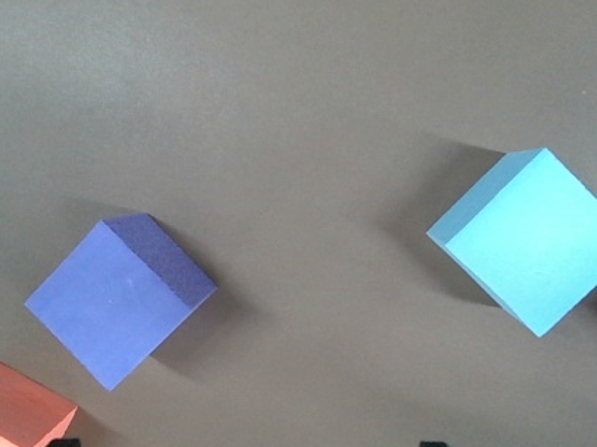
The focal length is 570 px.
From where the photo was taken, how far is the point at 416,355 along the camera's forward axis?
319 mm

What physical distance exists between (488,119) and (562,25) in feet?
0.192

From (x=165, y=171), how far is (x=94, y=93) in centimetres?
5.8

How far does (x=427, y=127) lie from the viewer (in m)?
0.308

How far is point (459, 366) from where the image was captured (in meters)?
0.318

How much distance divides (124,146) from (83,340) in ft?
0.368

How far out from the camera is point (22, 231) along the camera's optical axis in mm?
330

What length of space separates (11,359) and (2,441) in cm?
7.0

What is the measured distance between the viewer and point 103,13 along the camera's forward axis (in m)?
0.316

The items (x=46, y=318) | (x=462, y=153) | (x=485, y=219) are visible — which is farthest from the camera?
(x=462, y=153)

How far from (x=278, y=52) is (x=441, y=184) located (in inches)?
4.44

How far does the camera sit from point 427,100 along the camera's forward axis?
307 millimetres

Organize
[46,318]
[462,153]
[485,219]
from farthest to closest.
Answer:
1. [462,153]
2. [46,318]
3. [485,219]

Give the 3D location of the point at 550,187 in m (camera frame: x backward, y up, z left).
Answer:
(-0.247, 0.015, -0.108)

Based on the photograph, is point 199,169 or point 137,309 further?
point 199,169

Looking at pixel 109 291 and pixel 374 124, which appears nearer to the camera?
pixel 109 291

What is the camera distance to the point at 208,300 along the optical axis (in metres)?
0.326

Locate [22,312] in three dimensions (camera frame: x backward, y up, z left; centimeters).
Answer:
(-33.4, -5.3, 16.6)

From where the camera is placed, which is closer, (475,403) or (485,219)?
(485,219)

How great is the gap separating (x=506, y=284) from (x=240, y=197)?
14.7cm

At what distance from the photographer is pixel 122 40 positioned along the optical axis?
1.037ft

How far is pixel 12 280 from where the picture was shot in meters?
0.333

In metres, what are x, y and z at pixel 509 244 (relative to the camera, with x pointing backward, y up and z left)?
(-0.250, -0.010, -0.092)
